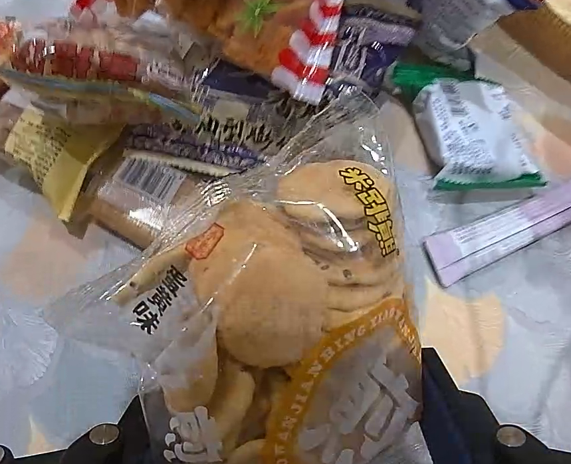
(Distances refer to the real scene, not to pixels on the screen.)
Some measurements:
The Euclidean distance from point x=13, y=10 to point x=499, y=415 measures 42cm.
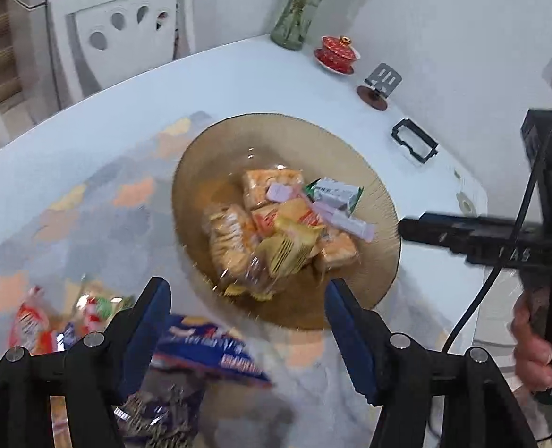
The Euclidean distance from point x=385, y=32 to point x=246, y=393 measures 82cm.
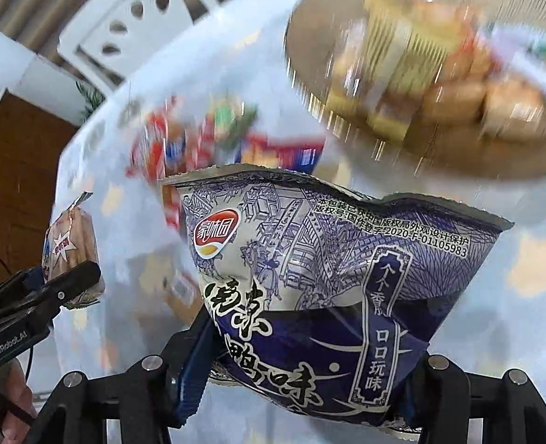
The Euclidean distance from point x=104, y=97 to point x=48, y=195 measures 72cm.
